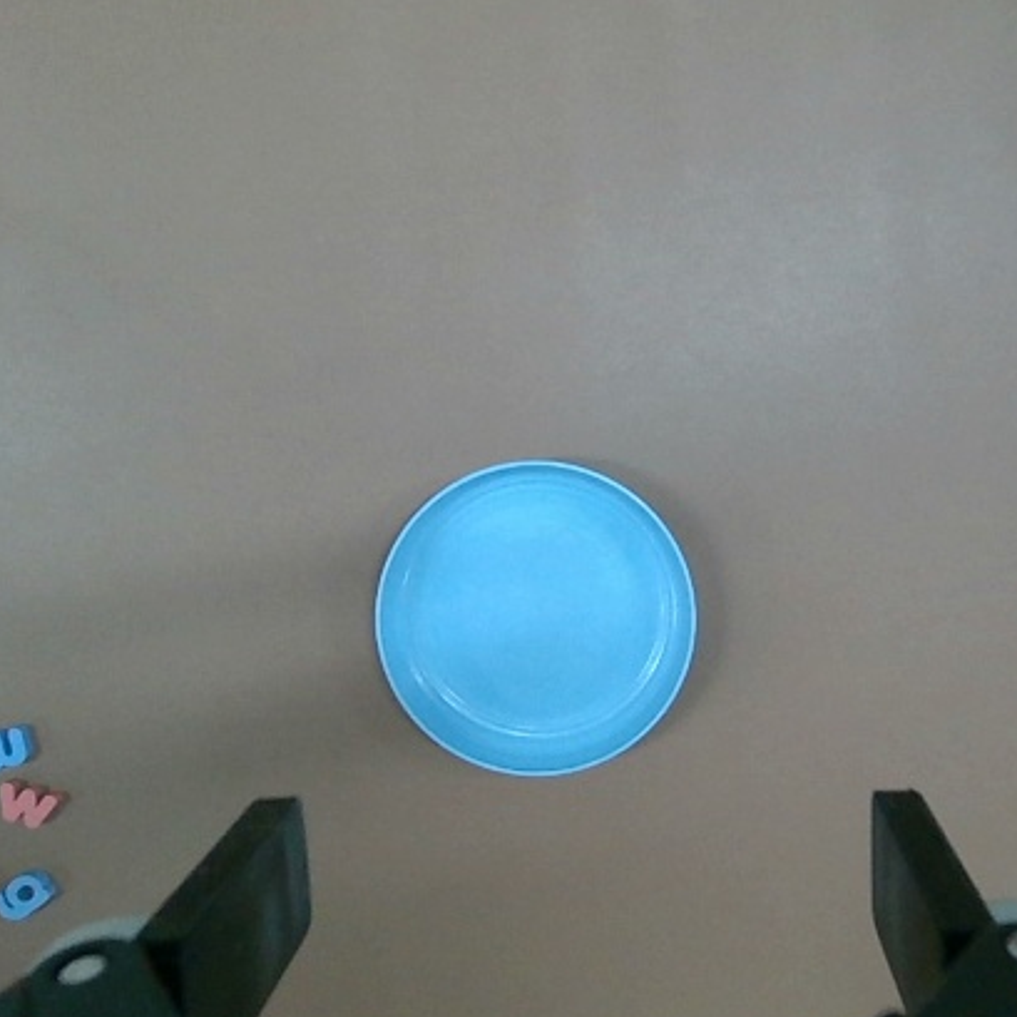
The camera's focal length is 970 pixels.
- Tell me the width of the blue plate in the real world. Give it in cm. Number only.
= 19.9
